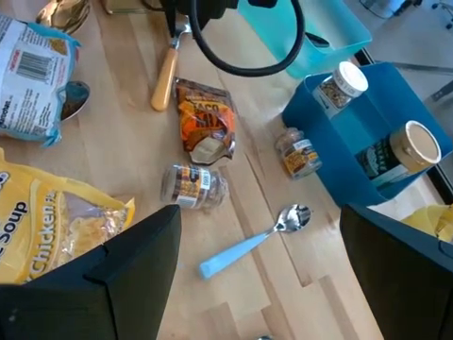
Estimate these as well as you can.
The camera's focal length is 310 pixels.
In which lateral direction, left or right, does the gold-coloured utensil handle at x=159, y=100 sit relative to the gripper? left
Gripper frame: the gold-coloured utensil handle at x=159, y=100's up/down offset from the tool axis? [millimeters] up 4
Depth of the gold-coloured utensil handle at x=159, y=100 from the viewer? [millimeters] Just the number. 350
